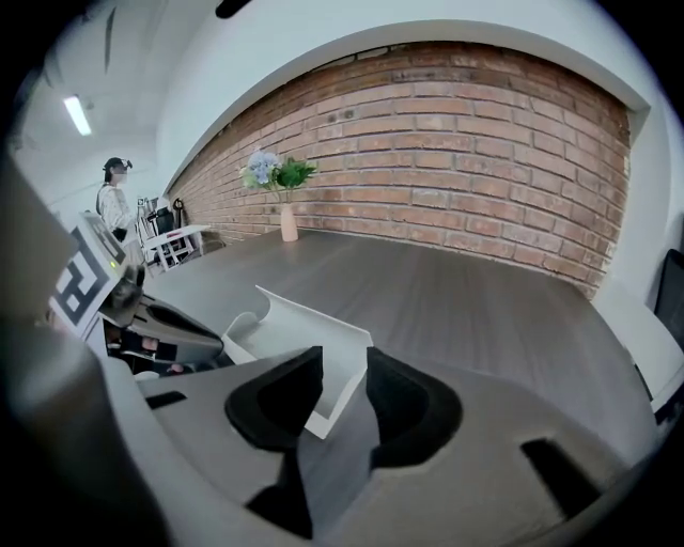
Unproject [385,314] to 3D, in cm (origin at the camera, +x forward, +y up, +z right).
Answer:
(23.0, -6.8, 6.3)

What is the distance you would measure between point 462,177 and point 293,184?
53.4 cm

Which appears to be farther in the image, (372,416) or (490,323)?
(490,323)

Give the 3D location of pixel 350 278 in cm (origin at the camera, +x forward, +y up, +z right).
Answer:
(32.6, -2.0, 1.5)

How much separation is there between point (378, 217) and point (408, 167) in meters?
0.195

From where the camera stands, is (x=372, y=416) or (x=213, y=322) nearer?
(x=372, y=416)

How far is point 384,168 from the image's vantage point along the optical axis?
1.553 feet

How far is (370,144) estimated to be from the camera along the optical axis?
0.458m

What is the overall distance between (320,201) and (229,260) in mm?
416

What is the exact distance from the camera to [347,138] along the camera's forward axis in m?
0.481

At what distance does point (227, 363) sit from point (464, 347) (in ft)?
0.953

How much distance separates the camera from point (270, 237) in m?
0.623

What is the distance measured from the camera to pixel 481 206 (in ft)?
1.227

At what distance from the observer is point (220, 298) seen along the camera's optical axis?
0.264 m

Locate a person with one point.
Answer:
(112,203)

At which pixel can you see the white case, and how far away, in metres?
(323, 403), 0.125 metres

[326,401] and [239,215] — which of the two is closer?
[326,401]

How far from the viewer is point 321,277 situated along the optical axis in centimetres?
33.3

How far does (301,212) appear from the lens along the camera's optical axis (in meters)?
0.711
